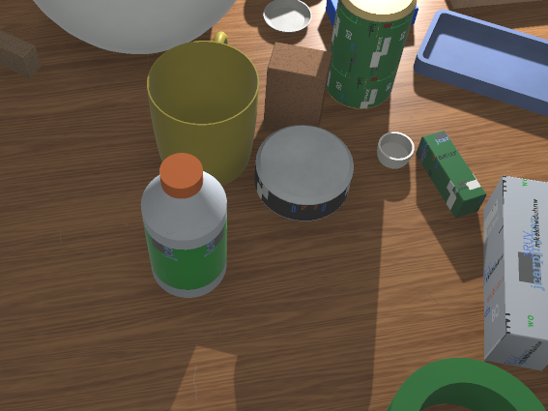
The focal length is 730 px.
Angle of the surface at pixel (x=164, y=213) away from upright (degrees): 35
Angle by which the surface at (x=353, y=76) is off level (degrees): 90
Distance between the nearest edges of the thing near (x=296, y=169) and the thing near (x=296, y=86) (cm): 0.8
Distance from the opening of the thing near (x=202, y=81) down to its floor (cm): 9.6
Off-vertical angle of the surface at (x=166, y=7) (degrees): 5
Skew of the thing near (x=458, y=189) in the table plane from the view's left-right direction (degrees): 69
